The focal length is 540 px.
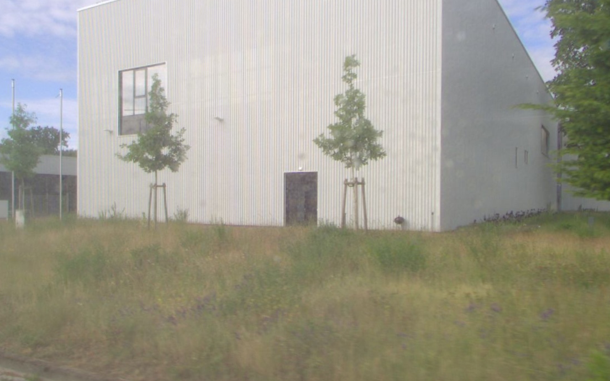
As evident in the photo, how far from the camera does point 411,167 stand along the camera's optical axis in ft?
85.2

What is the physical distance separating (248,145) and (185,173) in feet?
15.9

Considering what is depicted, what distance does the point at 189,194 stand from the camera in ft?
106

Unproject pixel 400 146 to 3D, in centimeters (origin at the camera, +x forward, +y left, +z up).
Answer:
(2625, -450, 199)

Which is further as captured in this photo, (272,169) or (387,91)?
(272,169)

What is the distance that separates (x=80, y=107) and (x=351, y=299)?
3520 centimetres

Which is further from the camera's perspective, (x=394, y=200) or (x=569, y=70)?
(x=394, y=200)

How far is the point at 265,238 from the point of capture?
1752 cm

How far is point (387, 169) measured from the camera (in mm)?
26548

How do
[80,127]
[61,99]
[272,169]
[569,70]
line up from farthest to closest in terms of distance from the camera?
[80,127], [61,99], [272,169], [569,70]

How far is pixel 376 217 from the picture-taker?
26.8m

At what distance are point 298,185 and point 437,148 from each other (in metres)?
8.71

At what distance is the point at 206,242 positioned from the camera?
569 inches

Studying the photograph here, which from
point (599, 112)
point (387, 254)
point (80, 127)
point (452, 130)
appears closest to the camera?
point (599, 112)

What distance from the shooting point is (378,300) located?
6.78 m

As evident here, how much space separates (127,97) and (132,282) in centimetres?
3029

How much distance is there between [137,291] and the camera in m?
7.99

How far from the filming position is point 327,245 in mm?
11225

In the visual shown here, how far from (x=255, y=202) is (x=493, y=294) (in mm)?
23324

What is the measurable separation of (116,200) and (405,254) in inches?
1173

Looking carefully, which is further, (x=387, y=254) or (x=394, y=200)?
(x=394, y=200)

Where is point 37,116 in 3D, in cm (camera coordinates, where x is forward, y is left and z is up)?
(2617, 1336, 355)

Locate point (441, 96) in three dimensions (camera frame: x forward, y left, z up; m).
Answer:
(25.42, -6.13, 4.12)
